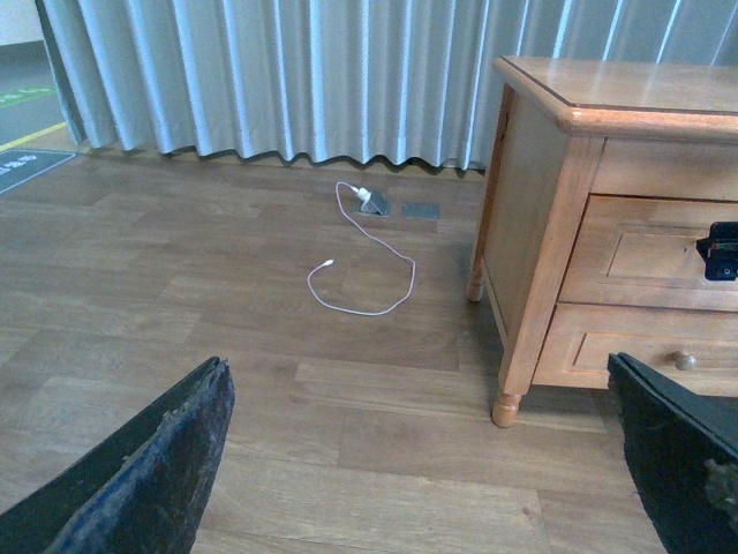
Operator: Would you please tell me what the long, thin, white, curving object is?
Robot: It is a charging cable.
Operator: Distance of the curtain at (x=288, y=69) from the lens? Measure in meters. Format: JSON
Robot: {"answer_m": 1.670}
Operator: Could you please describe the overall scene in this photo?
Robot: The photo shows a room with a wood-look floor, a wooden cabinet with drawers on the right, and a pale blue-grey curtain across the back. A white cable lies on the floor, plugged in at a floor outlet. Two dark gripper fingers reach in from the lower corners.
